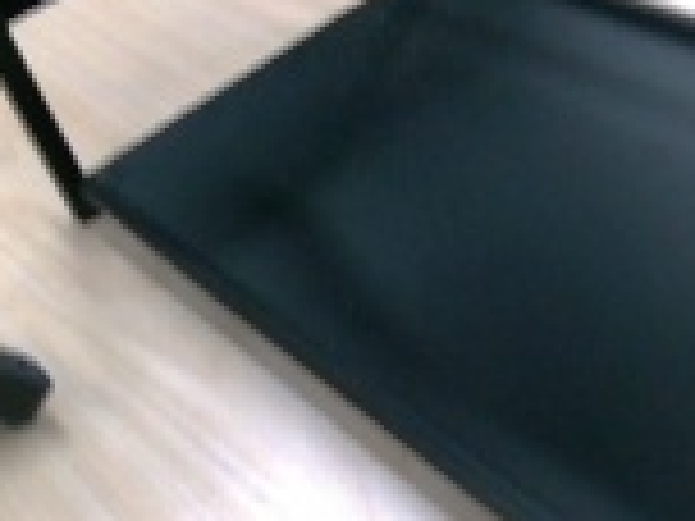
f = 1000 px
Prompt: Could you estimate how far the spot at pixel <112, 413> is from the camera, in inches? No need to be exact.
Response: 11 in

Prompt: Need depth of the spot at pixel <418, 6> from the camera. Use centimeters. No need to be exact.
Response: 42 cm

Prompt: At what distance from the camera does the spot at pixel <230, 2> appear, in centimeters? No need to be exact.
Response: 46 cm

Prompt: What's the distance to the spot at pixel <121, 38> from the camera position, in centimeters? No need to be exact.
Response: 45 cm

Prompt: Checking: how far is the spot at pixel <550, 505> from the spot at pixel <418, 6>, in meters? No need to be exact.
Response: 0.24 m

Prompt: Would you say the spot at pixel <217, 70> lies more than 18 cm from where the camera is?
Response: yes

